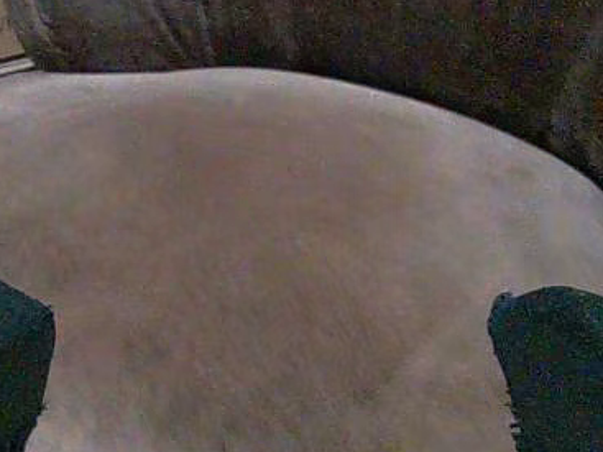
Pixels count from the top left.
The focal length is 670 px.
**Question:** If you stretched a string from the spot at 48,161 straight to the spot at 0,106, how long would it be?
**Answer:** 14.8 cm

**Question:** which one closer to camera, the spot at 584,222 or the spot at 327,115?
**Answer:** The spot at 584,222, by the look of it.

**Question:** Going by depth from the camera, is the spot at 40,84 the nearer one relative to the spot at 505,337?
**Answer:** No

